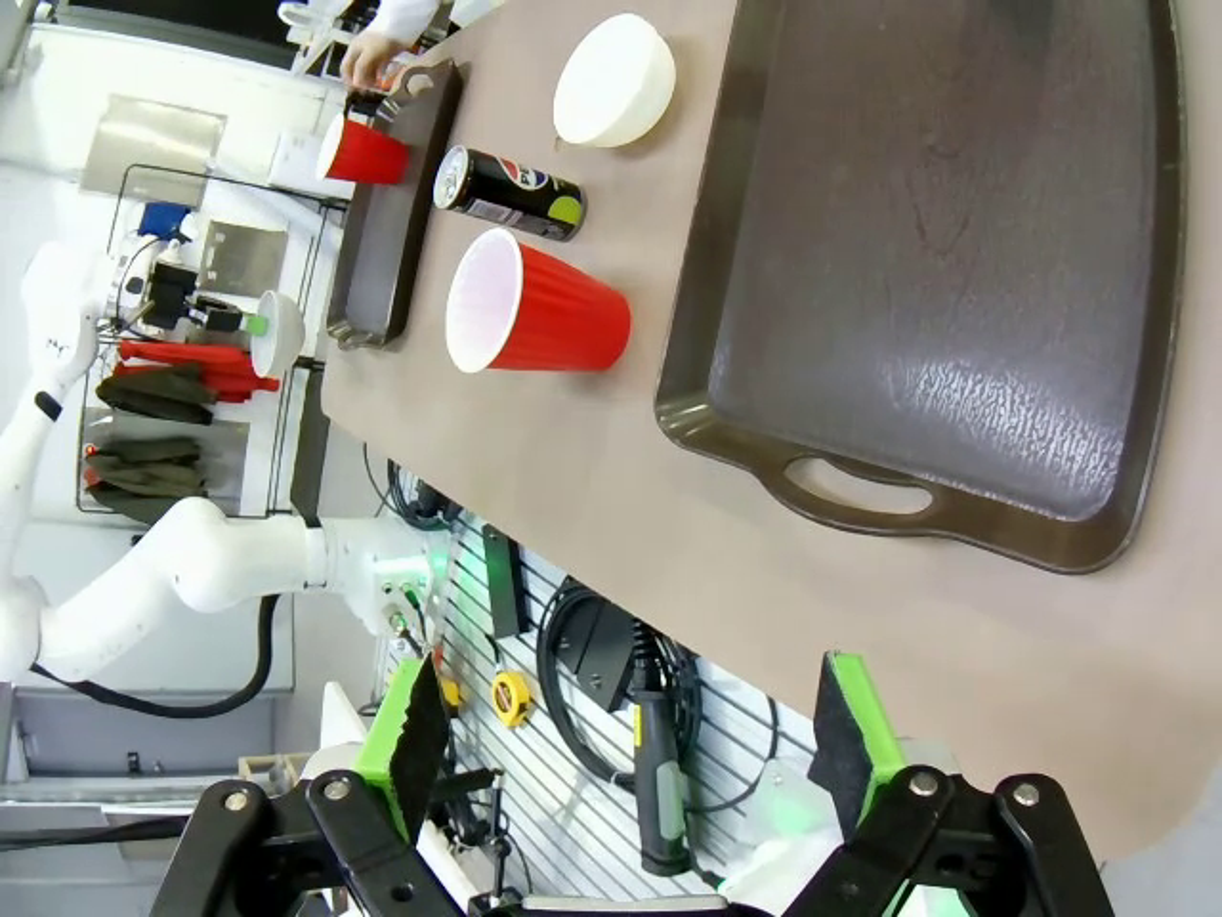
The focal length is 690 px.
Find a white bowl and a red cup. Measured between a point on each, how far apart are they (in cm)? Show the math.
White bowl: at (617, 81), depth ~ 44.9 cm
Red cup: at (524, 310), depth ~ 42.1 cm
Offset across the image ~ 19.3 cm
Depth offset = 44.9 - 42.1 = 2.8 cm
Total distance = sqrt(offset across the image**2 + depth offset**2) = sqrt(19.3**2 + 2.8**2) = 19.5 cm
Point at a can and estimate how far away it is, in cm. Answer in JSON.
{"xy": [493, 190], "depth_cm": 49.6}
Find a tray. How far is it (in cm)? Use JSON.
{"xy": [936, 258], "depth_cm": 31.2}
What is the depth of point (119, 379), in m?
3.19
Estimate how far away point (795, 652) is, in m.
0.37
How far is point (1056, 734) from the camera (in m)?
0.25
